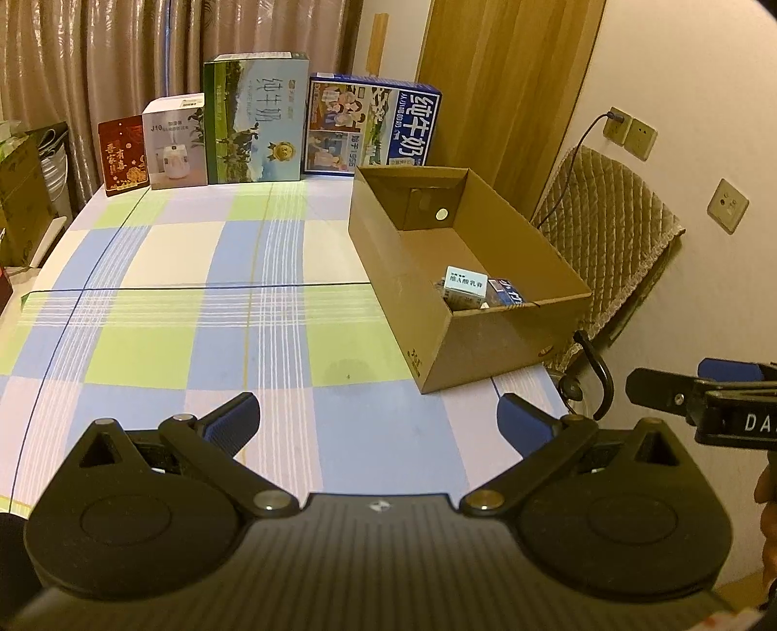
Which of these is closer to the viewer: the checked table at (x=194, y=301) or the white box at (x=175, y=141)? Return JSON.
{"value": "checked table"}

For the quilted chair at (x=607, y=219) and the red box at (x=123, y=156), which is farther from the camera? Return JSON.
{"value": "quilted chair"}

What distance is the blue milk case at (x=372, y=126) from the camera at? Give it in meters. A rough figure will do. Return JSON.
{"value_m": 0.71}

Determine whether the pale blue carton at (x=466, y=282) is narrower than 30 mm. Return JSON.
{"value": false}

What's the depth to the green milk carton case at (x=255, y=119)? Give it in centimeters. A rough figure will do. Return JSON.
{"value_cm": 61}

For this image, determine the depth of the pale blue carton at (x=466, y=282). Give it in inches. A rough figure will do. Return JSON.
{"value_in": 13}

